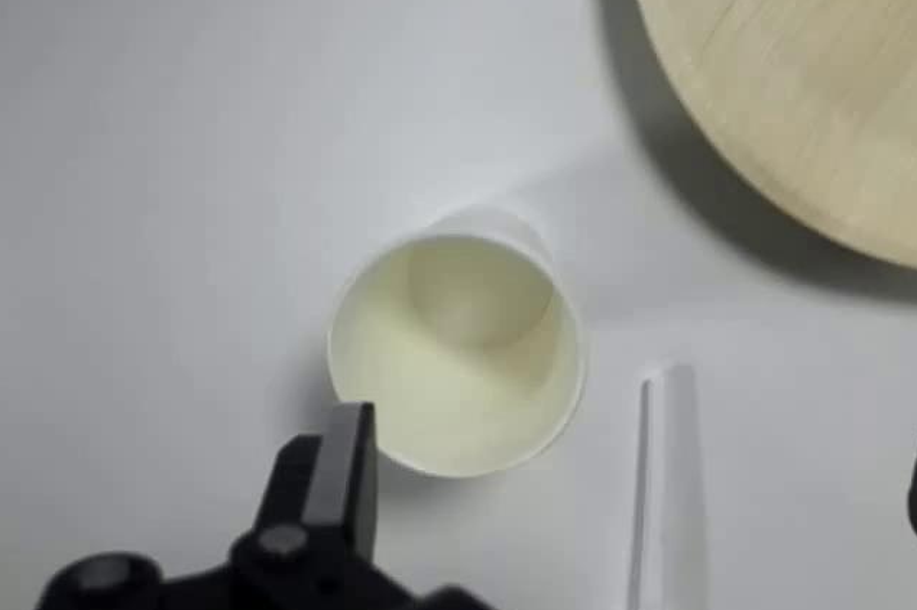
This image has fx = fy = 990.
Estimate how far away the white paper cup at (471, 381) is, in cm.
35.2
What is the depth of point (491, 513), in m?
0.41
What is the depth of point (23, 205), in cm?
38.8
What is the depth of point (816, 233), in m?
0.36
